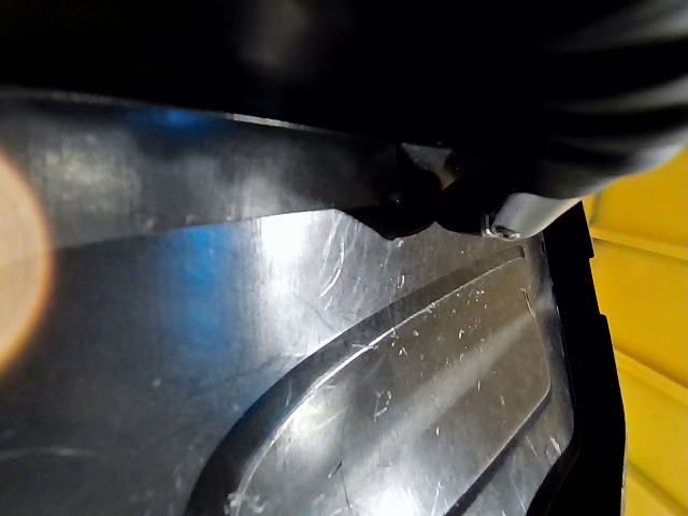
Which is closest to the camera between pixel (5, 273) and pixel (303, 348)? pixel (5, 273)
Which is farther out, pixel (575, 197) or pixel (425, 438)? pixel (425, 438)
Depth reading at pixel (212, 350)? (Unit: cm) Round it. about 7 cm
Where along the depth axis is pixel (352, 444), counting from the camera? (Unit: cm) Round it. about 9 cm
